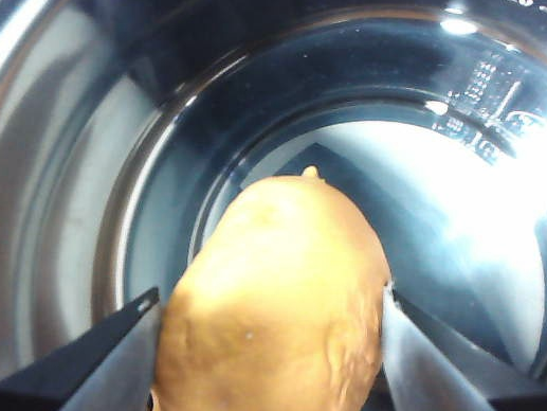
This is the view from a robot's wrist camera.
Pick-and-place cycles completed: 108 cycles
Operator: distance the point at pixel x=51, y=167 and the spot at x=91, y=344
Robot: 6.6 cm
Operator: Quick sanity check: the point at pixel x=51, y=167 more than 20 cm out from the camera? Answer yes or no.
Robot: no
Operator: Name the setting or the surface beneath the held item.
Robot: Inside of a shiny, round metallic container
Operator: is the potato at pixel x=273, y=315 closer than 6 cm to the camera
Answer yes or no.
Robot: no
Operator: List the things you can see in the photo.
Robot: A yellowish-brown, potato-like object, two dark gripper fingers and a shiny round container are in view.
Operator: What's the depth to the spot at x=348, y=403?
Robot: 11.5 cm
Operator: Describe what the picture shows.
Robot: A gripper holds a lumpy, yellowish-brown object that looks like a potato over the inside of a shiny, round metallic container.
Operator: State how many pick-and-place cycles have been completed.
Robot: 108 pick-and-place cycles have been completed.
